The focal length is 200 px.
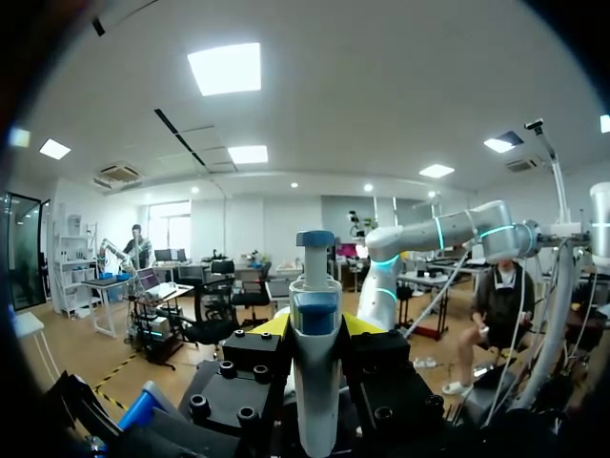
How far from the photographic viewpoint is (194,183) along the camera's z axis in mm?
3582

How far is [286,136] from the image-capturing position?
2.527m

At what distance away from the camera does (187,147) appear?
89.53 inches

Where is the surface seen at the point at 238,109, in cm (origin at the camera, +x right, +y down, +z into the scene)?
(-81.7, -139.0, 173.7)

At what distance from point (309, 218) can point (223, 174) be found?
102.92 inches

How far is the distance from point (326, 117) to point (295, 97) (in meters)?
0.536

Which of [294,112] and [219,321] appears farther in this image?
[294,112]

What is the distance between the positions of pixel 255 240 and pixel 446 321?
4573 millimetres

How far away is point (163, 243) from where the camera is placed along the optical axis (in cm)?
463.7

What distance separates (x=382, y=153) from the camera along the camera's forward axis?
3.104m

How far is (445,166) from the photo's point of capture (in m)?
3.356

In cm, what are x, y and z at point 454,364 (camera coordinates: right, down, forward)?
(134.5, 120.9, 132.6)

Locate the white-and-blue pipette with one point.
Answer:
(315, 383)

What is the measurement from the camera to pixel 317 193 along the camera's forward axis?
17.788 ft

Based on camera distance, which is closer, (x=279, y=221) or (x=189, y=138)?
(x=189, y=138)

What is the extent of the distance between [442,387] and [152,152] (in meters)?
4.364

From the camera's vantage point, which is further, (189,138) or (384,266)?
(189,138)

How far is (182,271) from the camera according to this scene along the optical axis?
14.299 ft
